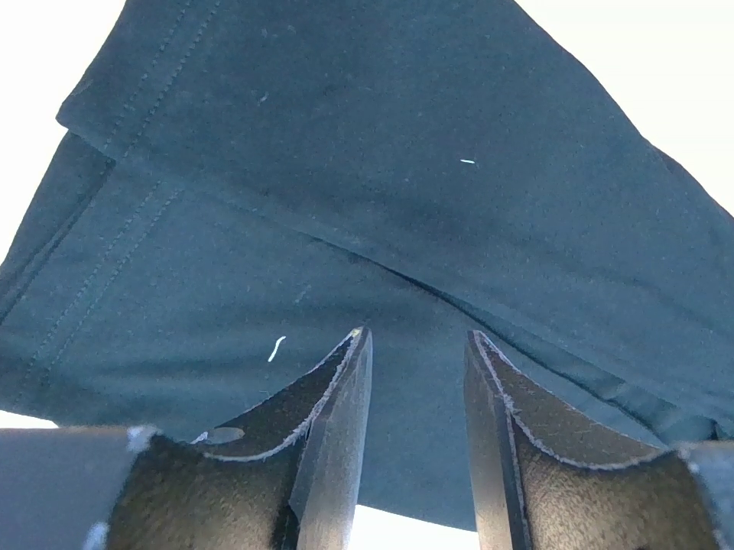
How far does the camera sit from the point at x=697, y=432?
Depth: 35.7 cm.
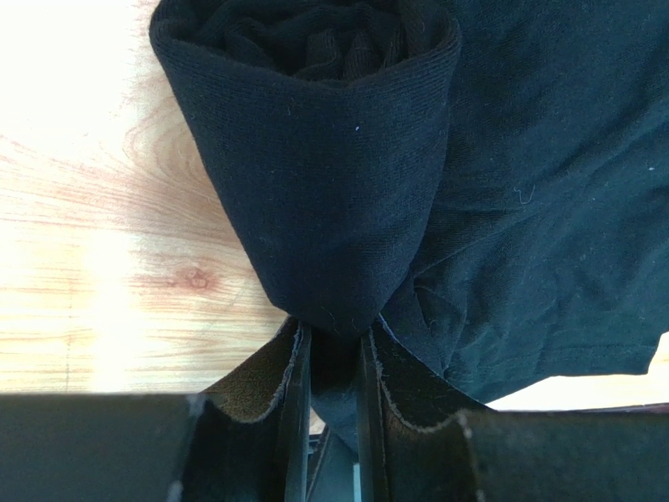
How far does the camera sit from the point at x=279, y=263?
Depth: 11.4 cm.
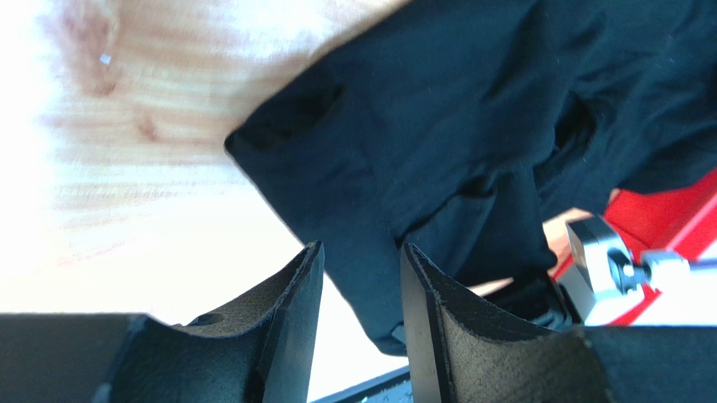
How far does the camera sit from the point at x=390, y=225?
Depth: 22.9 cm.
